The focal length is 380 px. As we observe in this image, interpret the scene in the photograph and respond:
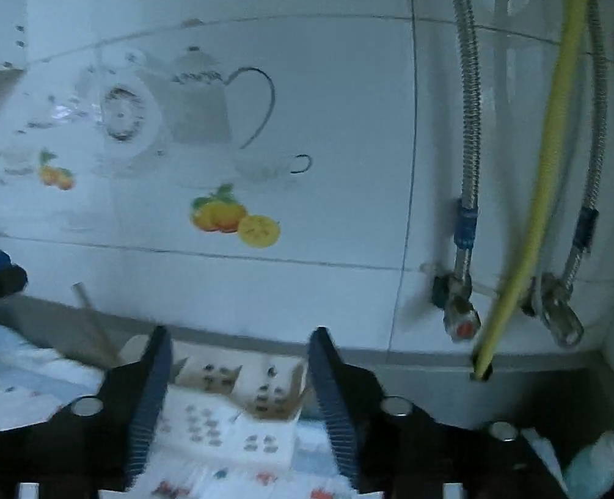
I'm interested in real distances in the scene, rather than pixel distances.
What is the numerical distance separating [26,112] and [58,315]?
12.19 inches

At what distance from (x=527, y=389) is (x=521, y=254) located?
19.7 centimetres

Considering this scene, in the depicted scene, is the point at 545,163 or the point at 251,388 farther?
the point at 251,388

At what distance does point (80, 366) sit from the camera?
1.530 ft

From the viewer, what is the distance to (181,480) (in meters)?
0.358

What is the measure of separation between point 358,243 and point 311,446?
25.5cm

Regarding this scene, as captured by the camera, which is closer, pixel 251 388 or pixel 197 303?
pixel 251 388

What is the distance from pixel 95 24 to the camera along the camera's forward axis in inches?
12.30

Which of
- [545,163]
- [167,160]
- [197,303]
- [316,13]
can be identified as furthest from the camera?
[197,303]

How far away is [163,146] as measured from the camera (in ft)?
1.202

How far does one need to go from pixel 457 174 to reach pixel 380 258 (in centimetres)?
11.8

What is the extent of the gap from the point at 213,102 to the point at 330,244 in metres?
0.186

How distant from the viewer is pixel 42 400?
42.5 cm

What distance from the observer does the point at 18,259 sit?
463 millimetres

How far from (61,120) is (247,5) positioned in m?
0.261

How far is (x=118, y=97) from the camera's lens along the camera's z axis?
347 mm

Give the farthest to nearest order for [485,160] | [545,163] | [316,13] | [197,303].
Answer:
[197,303] → [485,160] → [316,13] → [545,163]

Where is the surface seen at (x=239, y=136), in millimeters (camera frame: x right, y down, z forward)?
(-64, -111, 354)

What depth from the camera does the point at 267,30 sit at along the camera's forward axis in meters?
0.309

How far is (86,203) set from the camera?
0.405 meters

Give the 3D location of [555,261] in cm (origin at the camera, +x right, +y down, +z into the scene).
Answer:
(28.0, 1.5, 35.1)

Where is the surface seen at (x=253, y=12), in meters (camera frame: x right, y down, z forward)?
(-0.041, -0.224, 0.302)

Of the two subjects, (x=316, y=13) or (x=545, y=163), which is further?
(x=316, y=13)
